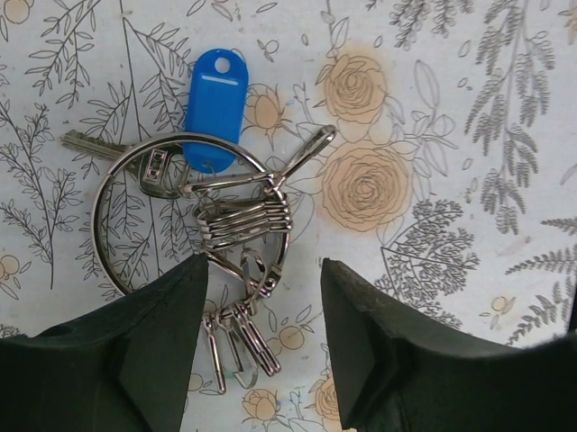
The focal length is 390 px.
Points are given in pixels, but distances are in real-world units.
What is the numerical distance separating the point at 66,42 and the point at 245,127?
2.99 inches

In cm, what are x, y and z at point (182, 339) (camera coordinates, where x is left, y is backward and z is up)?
(3.1, -11.0, -3.6)

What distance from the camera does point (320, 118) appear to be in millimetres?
163

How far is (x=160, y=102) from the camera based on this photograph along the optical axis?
0.15m

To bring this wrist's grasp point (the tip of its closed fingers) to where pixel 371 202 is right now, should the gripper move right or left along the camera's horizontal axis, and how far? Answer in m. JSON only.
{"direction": "right", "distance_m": 0.047}

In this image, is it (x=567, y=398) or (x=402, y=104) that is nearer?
(x=567, y=398)

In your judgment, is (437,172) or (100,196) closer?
(100,196)

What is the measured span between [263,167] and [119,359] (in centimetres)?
11.0

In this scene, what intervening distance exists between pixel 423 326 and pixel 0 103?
0.556ft

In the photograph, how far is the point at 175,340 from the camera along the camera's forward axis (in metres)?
0.10

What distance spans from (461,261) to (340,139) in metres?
0.08

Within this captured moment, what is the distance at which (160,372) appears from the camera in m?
0.09

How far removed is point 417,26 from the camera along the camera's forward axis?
0.16m

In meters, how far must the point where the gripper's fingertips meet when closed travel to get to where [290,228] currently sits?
0.03

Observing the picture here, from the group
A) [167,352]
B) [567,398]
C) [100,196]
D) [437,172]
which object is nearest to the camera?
[567,398]

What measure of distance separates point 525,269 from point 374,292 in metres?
0.12

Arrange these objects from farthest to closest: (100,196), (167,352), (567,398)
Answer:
(100,196) → (167,352) → (567,398)

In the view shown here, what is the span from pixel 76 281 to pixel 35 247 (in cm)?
2.2

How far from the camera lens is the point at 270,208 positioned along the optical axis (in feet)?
0.53

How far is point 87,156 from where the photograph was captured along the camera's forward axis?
0.504 ft

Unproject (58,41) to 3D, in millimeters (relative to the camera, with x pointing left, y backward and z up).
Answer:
(89, -144, 67)

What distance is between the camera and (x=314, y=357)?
0.612ft

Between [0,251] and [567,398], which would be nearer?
[567,398]

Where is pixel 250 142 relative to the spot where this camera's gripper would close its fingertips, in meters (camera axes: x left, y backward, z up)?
(0.005, -0.013, 0.051)

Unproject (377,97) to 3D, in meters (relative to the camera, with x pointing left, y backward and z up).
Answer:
(-0.037, -0.164, 0.049)

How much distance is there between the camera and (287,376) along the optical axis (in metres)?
0.19

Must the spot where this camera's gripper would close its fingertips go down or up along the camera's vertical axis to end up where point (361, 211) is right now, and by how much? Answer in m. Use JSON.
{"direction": "up", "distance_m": 0.022}
